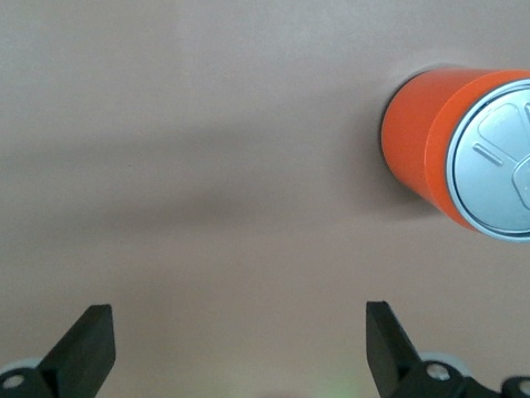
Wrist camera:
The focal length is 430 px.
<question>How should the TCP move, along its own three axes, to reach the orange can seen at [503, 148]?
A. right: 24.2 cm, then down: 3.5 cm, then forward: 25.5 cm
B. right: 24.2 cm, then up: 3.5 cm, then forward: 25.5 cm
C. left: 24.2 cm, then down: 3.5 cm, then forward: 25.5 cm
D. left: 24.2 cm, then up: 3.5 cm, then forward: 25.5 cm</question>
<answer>B</answer>
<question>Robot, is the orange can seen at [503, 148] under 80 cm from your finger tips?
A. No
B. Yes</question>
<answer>B</answer>
